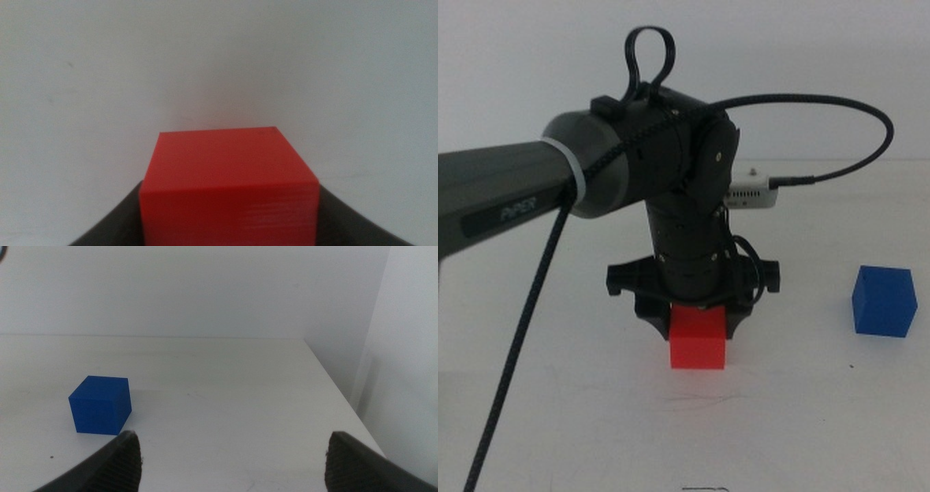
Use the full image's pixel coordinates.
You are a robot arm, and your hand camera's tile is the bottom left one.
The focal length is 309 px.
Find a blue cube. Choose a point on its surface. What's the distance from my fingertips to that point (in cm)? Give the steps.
Where the fingertips would meet: at (233, 453), depth ≈ 11.9 cm
Blue cube: at (101, 404), depth ≈ 35.1 cm
Ahead = object depth - fingertip depth = 35.1 - 11.9 = 23.2 cm
Right of the fingertips ≈ -13.6 cm
Down from the fingertips ≈ 0.7 cm
Straight-line distance = sqrt(ahead^2 + right^2 + down^2) = sqrt(23.2^2 + (-13.6)^2 + 0.7^2) = 26.9 cm
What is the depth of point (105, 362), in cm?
53.8
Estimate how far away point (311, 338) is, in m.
0.657
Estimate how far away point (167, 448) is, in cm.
35.0
